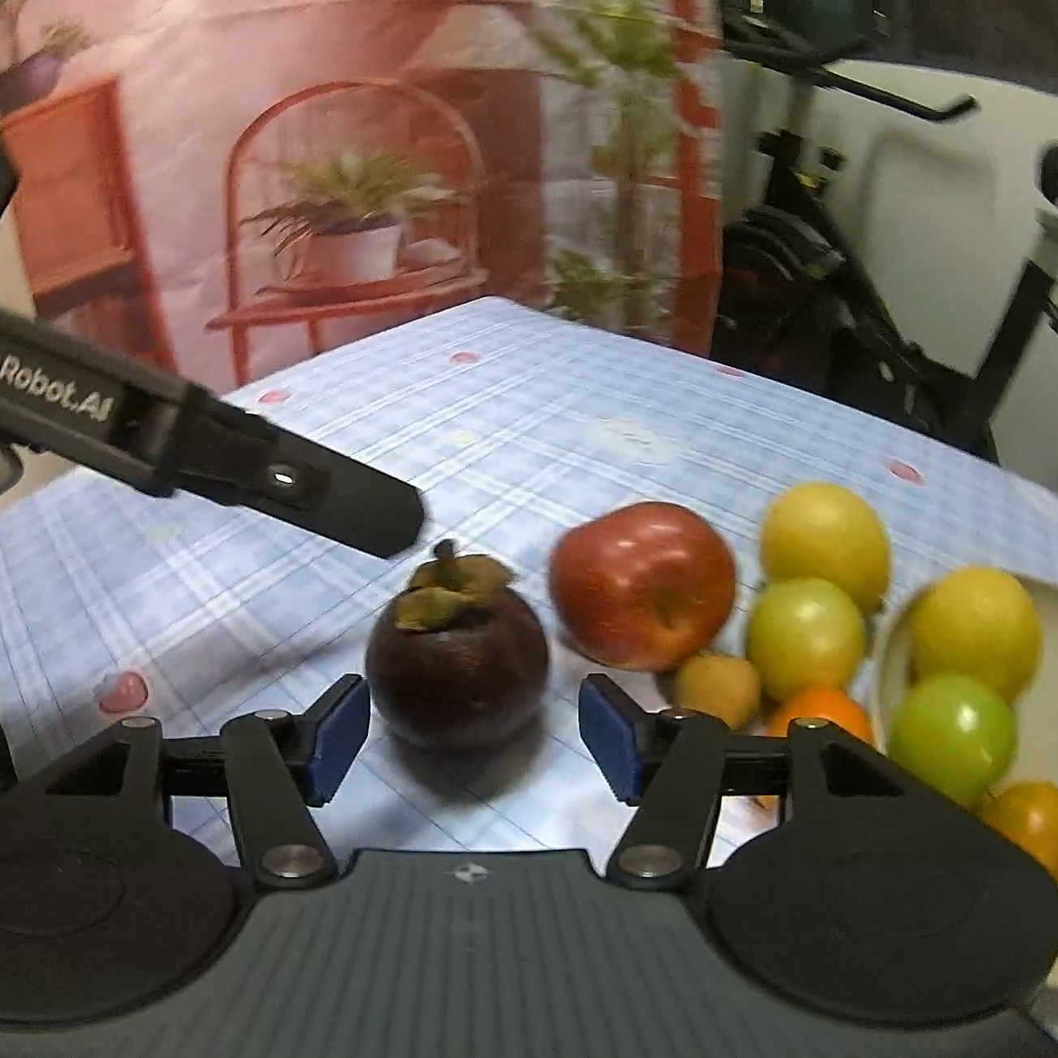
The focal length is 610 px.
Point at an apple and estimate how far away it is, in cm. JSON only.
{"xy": [639, 582], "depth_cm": 19.0}
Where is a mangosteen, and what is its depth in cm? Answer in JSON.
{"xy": [458, 655], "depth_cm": 16.6}
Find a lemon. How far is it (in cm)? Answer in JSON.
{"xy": [820, 531], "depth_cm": 20.4}
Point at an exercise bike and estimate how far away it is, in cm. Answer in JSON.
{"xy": [802, 313], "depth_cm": 100.9}
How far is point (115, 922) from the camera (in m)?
0.04
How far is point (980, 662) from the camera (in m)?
0.14
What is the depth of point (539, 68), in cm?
76.7
